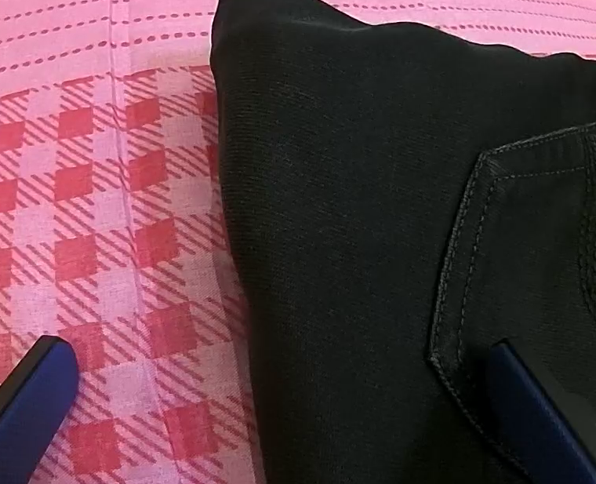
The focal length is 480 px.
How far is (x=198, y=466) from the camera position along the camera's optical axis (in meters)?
0.104

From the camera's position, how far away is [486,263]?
0.120 m

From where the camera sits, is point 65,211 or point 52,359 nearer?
point 52,359

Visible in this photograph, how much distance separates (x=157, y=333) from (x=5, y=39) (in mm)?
152

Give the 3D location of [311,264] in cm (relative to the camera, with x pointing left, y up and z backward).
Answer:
(-0.3, -0.5, -11.2)

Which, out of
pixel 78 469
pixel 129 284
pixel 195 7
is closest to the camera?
pixel 78 469

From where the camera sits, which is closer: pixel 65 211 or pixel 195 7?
pixel 65 211

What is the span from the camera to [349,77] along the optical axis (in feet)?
0.434

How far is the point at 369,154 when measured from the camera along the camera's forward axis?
12.6 centimetres

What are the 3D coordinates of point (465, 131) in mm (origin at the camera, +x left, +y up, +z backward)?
(-50, 32, -135)

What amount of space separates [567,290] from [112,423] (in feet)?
0.407

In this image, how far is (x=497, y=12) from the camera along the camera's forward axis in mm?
247

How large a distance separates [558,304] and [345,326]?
0.062 metres

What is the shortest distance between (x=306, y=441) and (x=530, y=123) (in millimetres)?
117

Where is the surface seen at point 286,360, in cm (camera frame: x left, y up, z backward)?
(0.2, -2.6, -10.3)

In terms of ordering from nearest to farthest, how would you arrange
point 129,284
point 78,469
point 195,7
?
point 78,469 < point 129,284 < point 195,7

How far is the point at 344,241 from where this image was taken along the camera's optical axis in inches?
4.55

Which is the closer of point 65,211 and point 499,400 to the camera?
point 499,400

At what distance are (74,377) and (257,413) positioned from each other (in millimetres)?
46

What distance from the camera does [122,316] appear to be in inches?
4.74

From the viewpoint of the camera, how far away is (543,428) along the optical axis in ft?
0.260

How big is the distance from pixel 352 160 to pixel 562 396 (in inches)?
3.04

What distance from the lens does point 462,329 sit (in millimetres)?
111
